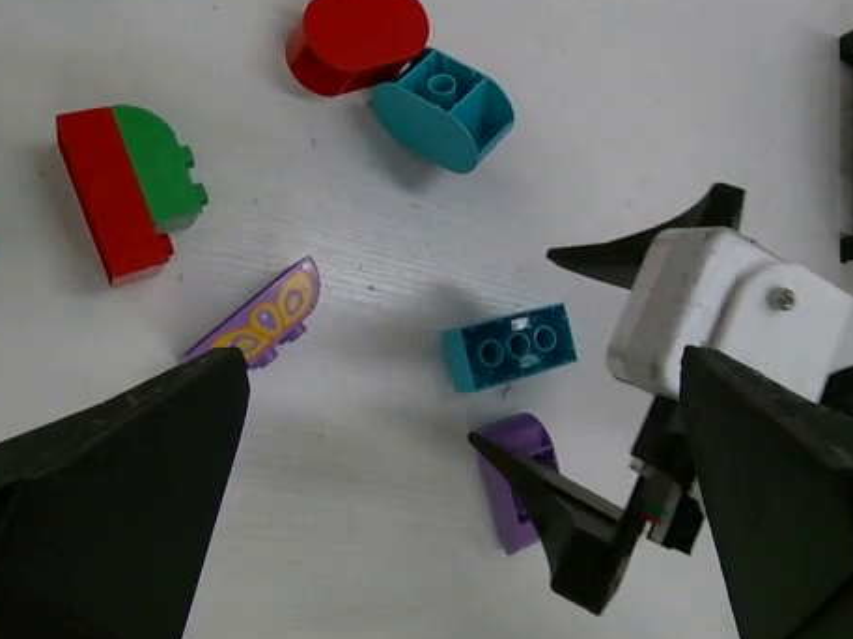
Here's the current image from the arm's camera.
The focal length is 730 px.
Input: With left and right reversed by mistake, which of the red lego @ (131,245) or the small purple plastic brick @ (267,320) would be picked as 'the one on the right'?
Output: the red lego
Input: If the camera swivels sideways, in which direction, right or left, is the red lego @ (131,245) lost before it is ever centred?
Output: right
Input: If this photo were cut into a left photo and a right photo, which one, right or left, would the small purple plastic brick @ (267,320) mostly fit into?
Output: left
